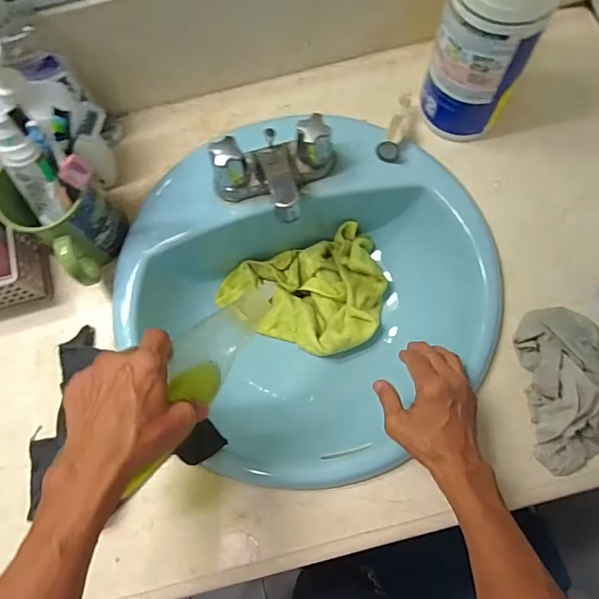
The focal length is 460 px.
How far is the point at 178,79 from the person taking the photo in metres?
0.65

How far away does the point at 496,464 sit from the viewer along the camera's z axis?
50.1 centimetres

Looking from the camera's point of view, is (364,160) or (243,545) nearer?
(243,545)

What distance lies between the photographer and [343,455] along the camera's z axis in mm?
511

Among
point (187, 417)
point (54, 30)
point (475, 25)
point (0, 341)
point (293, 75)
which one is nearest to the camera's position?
point (187, 417)

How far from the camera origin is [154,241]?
59.2 cm

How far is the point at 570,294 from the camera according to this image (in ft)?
1.82

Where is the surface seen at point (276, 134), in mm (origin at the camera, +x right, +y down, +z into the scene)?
(-25, -184, 546)

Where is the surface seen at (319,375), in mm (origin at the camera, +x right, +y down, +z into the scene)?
(30, 112, 652)

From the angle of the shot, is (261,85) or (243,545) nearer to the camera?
(243,545)

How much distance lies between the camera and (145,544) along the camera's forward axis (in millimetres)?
497

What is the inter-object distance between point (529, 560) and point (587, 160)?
1.604 feet

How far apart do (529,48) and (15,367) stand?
27.04 inches

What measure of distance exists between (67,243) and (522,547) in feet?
1.77

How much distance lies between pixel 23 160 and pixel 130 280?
16.4 cm

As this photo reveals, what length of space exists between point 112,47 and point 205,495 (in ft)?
1.73

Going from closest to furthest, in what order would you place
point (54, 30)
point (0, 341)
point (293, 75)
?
point (54, 30) → point (0, 341) → point (293, 75)

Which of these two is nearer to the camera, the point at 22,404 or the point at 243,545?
the point at 243,545

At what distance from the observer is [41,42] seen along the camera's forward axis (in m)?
0.52

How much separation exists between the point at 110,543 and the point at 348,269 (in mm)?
453

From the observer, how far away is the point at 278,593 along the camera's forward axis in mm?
1177

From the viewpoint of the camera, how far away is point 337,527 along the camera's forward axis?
484 millimetres

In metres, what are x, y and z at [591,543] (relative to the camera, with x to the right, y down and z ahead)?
(0.647, 0.541, 0.949)
